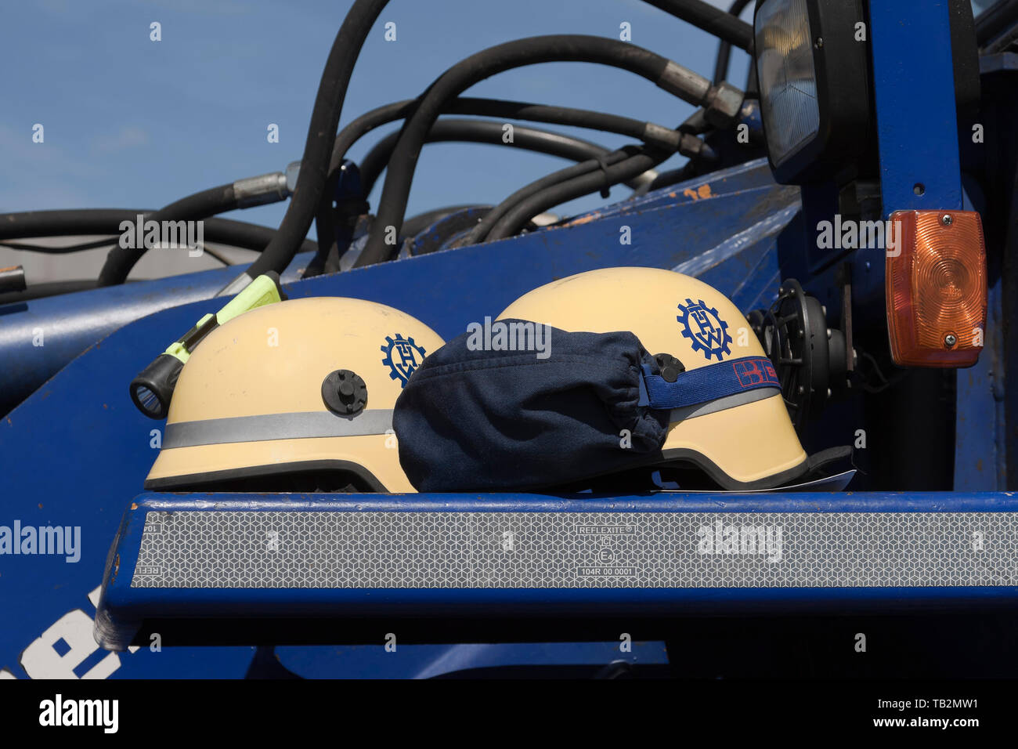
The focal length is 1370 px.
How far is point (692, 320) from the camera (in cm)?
105.9
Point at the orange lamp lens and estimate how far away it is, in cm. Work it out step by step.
Position in the image: (936, 288)
Endpoints: (936, 211), (936, 366)
Span in the image = 366 - 211 = 155 px
True span: about 11.7 cm
Depth = focal length * true span / span in the image = 1370 * 11.7 / 155 = 103.4 cm
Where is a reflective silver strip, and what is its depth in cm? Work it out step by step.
Position in the image: (277, 427)
Endpoints: (163, 439), (391, 421)
Span in the image = sqrt((391 - 163)^2 + (439 - 421)^2) = 229 px
True span: about 17.9 cm
Depth = focal length * true span / span in the image = 1370 * 17.9 / 229 = 107.1 cm
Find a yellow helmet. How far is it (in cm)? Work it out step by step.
Position in the image: (694, 341)
Endpoints: (579, 274), (801, 473)
Span in the image = sqrt((801 - 579)^2 + (473 - 274)^2) = 298 px
True span: about 23.0 cm
Depth = focal length * true span / span in the image = 1370 * 23.0 / 298 = 105.7 cm
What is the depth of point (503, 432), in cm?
94.5
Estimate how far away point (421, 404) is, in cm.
99.2
